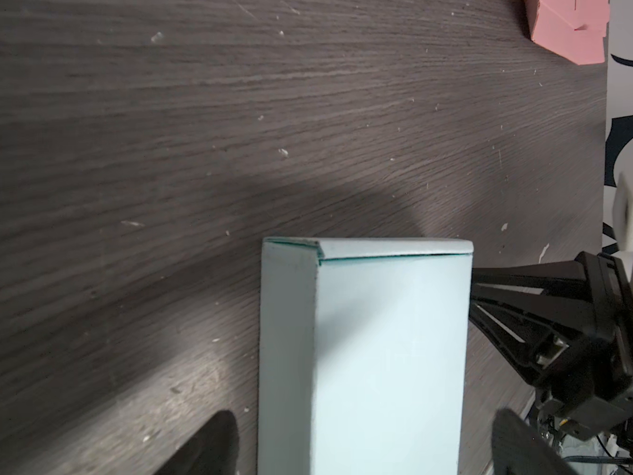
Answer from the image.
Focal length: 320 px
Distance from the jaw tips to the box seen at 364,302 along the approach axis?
Roughly 3.7 centimeters
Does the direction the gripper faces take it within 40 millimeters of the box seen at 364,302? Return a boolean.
True
